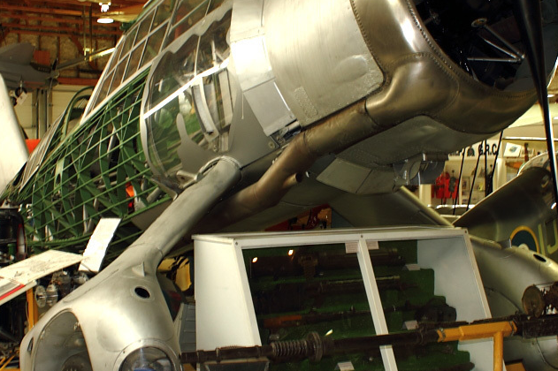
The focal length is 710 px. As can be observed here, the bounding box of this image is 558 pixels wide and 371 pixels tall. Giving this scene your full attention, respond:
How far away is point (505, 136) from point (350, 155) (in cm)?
1473

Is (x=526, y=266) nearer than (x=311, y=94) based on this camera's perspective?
No

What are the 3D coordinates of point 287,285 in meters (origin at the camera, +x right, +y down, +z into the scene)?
(0.05, 0.57, 4.11)

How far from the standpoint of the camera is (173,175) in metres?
4.45

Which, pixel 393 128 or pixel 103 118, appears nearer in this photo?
pixel 393 128

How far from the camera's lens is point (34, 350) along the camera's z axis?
388 cm

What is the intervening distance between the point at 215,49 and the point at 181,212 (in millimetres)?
964

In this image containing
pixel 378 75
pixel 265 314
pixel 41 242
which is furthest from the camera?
pixel 41 242

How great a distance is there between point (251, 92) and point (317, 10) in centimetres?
63

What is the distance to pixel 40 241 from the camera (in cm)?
615

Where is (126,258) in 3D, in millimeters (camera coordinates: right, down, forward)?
(-788, 376, 3708)

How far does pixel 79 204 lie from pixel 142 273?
2.08 metres

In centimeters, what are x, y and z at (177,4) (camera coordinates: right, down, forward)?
(-68, -121, 470)

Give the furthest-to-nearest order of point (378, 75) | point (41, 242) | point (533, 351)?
point (41, 242) → point (533, 351) → point (378, 75)

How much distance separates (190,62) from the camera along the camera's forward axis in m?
4.24

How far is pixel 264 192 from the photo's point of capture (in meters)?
3.86

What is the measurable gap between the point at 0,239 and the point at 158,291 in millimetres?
2836

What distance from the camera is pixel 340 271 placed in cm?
445

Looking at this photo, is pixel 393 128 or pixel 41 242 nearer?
pixel 393 128

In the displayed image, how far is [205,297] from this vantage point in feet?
12.4

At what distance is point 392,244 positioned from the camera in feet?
15.1

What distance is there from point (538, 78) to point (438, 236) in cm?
144

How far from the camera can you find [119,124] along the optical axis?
4.93 meters
